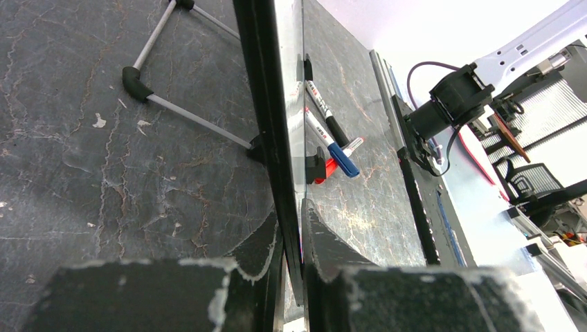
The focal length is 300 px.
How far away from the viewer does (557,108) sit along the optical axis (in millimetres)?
3603

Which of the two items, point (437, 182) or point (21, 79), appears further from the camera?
point (437, 182)

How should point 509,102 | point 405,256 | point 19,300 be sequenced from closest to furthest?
point 19,300 → point 405,256 → point 509,102

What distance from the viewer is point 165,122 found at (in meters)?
0.206

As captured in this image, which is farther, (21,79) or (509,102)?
(509,102)

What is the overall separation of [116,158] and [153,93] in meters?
0.063

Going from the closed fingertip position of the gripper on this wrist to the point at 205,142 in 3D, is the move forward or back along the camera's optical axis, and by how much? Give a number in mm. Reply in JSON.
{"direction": "forward", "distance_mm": 73}

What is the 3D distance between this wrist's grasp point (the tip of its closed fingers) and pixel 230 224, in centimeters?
6.9

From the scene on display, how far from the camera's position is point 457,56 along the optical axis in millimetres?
815

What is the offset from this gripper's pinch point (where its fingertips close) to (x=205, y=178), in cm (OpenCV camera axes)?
(-6.1, -1.1, 5.5)

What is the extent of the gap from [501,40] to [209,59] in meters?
0.830

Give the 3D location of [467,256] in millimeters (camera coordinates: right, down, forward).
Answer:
(253, 133, 445)

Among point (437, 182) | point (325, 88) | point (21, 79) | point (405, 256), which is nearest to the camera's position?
point (21, 79)

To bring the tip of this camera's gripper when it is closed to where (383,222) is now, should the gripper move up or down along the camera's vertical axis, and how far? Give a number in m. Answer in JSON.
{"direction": "down", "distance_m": 0.043}

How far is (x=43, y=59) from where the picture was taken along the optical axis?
0.171 m

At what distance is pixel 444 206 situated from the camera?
1.635 feet

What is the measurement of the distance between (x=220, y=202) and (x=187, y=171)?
29 millimetres

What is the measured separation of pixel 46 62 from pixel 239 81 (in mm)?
153

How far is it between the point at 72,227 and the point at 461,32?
898 mm

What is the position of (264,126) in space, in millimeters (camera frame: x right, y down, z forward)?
(-7, -9, 65)

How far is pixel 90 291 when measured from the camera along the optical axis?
3.4 centimetres

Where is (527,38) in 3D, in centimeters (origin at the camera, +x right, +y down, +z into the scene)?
(34.9, -19.7, 45.2)

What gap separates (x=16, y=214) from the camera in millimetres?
128

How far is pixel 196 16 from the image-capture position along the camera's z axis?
30.4cm

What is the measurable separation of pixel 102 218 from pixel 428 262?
0.350m

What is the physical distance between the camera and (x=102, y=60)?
0.650 ft

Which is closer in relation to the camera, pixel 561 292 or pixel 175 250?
pixel 175 250
